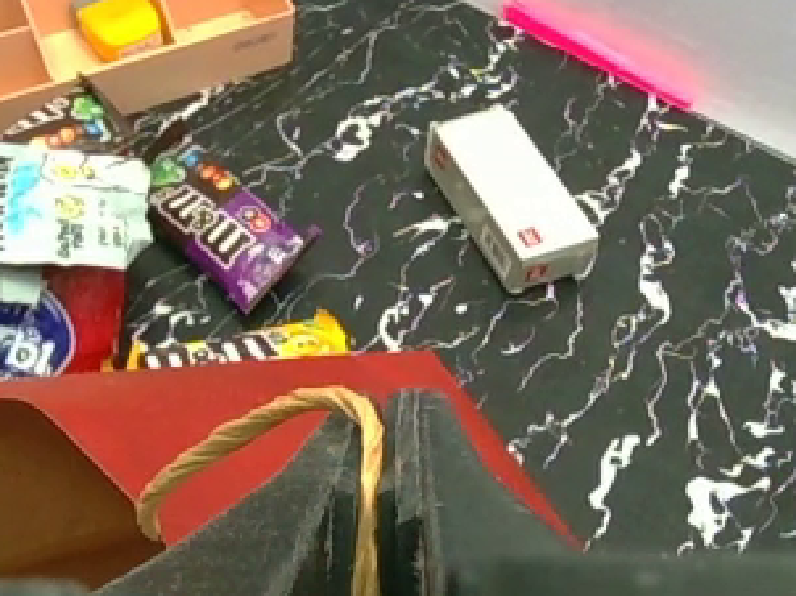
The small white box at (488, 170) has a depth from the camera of 62.0 cm.
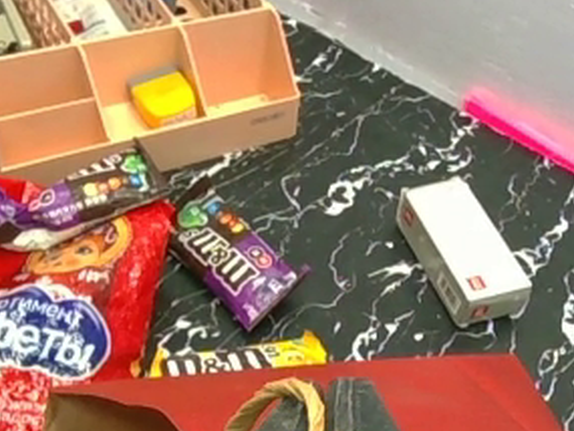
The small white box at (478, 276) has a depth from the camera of 57.1 cm.
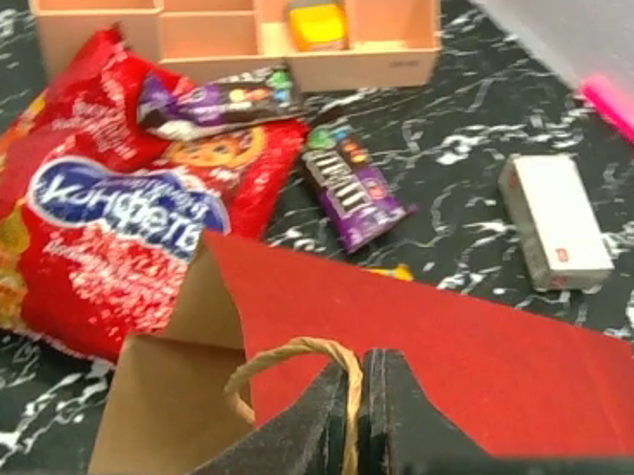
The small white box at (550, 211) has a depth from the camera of 54.8 cm.
